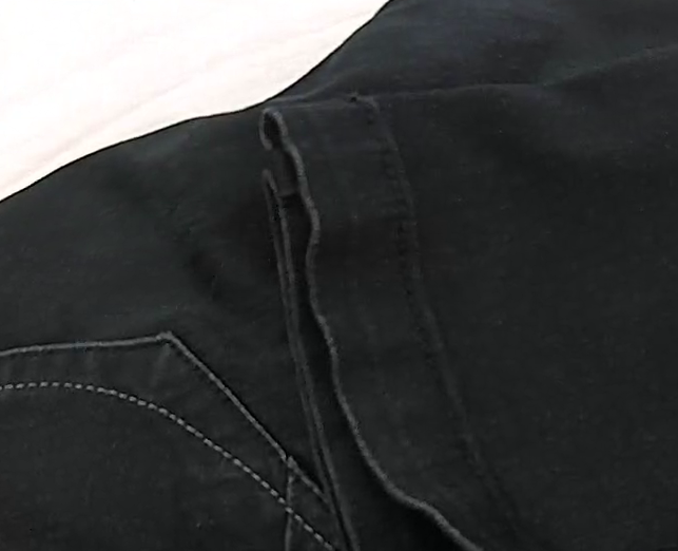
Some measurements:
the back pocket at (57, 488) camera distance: 14 centimeters.
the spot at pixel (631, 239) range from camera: 14 centimeters.
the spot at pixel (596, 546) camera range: 11 centimeters.
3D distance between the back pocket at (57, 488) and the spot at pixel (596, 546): 12 centimeters.
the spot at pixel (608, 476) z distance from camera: 11 centimeters.
